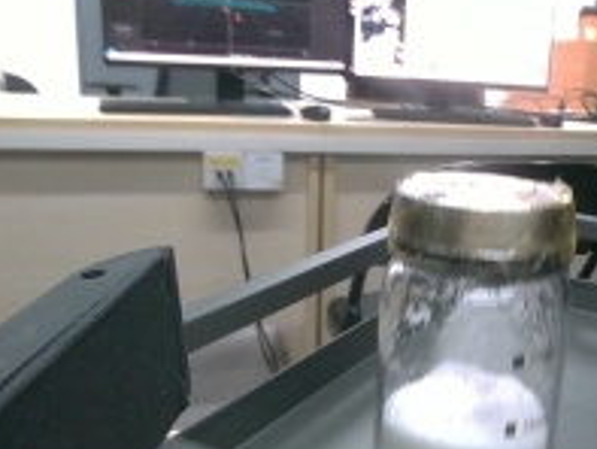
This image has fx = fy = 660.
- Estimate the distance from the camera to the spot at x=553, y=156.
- roughly 1.71 m
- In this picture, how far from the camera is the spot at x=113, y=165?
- roughly 1.58 m
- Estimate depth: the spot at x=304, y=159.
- roughly 1.65 m
